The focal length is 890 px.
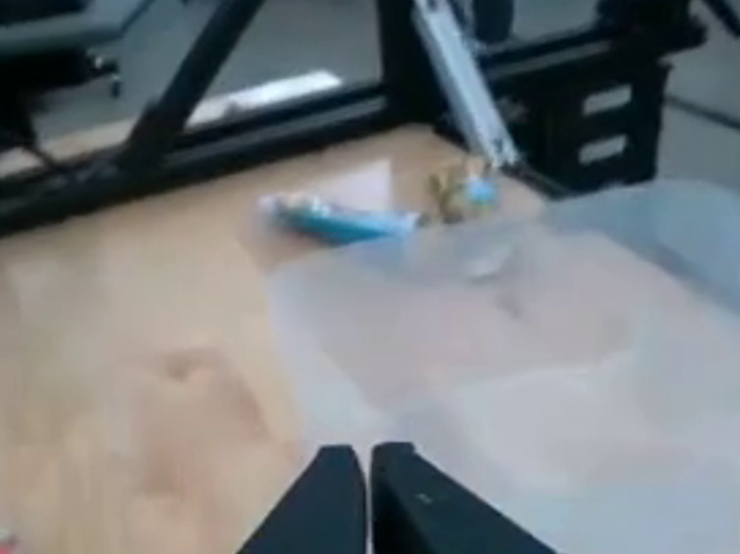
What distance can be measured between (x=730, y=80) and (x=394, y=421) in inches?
116.22

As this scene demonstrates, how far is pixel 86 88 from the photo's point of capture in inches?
34.61

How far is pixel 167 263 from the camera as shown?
54.4 cm

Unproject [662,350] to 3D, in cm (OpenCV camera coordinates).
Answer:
(13.4, 3.5, 42.5)

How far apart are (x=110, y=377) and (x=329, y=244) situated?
16.8 centimetres

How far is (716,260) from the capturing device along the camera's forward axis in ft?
1.285

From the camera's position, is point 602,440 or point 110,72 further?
point 110,72

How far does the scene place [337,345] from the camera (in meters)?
0.379

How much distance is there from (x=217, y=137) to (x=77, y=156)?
106 mm

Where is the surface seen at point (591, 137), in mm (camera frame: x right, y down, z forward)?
(183, -116, 771)

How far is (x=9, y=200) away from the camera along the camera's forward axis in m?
0.599

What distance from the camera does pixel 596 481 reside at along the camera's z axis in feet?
1.169

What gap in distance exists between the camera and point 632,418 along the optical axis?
1.268 feet

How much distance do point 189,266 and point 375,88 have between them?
0.862ft

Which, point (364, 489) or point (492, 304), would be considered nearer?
point (364, 489)

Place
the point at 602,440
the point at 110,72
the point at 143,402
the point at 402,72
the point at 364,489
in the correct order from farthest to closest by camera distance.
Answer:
the point at 110,72
the point at 402,72
the point at 143,402
the point at 602,440
the point at 364,489

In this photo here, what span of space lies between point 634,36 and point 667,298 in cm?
40.6

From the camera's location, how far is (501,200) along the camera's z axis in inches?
22.53

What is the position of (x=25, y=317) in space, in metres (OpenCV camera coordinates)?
(-0.201, 0.024, 0.498)

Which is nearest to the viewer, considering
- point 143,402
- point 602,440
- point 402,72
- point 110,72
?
point 602,440

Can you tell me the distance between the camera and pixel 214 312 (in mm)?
488

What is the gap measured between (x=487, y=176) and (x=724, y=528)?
13.59 inches

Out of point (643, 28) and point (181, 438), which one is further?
point (643, 28)
